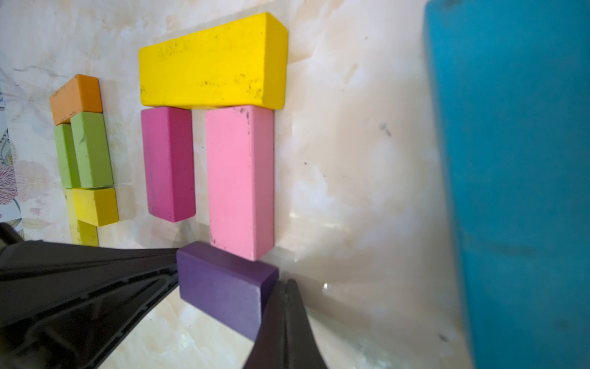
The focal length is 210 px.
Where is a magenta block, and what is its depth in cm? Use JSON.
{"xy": [167, 163], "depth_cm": 11.5}
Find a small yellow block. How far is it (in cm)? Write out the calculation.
Pixel: (94, 204)
Edges: (93, 189), (98, 226)
Span in the image = sqrt((98 - 93)^2 + (226 - 189)^2) = 37 px
Physical span: about 3.1 cm
Distance from the camera = focal length * physical span / span in the image = 210 * 3.1 / 37 = 17.6 cm
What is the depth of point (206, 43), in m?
0.091
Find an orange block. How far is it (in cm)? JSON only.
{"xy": [76, 97], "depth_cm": 17.5}
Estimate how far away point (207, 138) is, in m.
0.093
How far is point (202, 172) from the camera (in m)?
0.124
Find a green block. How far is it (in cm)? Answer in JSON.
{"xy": [87, 150], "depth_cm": 17.4}
